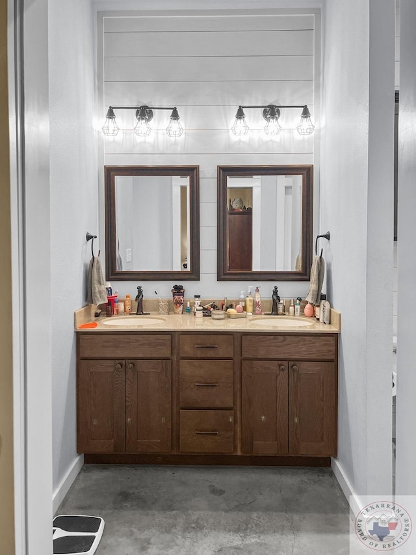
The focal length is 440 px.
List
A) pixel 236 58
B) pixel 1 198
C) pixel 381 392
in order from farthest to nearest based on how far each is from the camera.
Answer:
pixel 236 58 > pixel 381 392 > pixel 1 198

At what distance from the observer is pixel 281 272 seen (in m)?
3.11

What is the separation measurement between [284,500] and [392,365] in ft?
3.00

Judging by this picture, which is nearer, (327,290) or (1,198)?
(1,198)

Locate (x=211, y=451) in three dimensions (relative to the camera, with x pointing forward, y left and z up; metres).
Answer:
(2.63, -0.02, -1.04)

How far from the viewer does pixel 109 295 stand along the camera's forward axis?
3080 mm

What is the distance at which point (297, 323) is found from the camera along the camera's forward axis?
2912 millimetres

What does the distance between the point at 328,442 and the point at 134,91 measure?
104 inches

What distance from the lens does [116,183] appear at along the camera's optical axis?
313cm

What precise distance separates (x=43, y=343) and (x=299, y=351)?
1792mm

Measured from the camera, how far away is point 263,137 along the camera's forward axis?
3.10 m

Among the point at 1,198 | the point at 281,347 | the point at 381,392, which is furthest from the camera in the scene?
the point at 281,347

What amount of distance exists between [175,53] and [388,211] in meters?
1.95

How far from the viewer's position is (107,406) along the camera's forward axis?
2637mm

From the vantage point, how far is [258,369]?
2.61 m

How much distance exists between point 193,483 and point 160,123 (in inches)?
92.9

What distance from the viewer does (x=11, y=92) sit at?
3.18 ft

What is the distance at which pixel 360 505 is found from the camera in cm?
210

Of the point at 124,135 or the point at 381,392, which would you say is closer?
the point at 381,392

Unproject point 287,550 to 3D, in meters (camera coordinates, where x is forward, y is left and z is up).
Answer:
(1.93, -0.35, -1.20)

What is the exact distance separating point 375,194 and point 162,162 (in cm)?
160

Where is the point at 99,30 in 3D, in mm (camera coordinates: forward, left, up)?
(3061, 761, 1727)

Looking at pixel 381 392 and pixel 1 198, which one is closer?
pixel 1 198
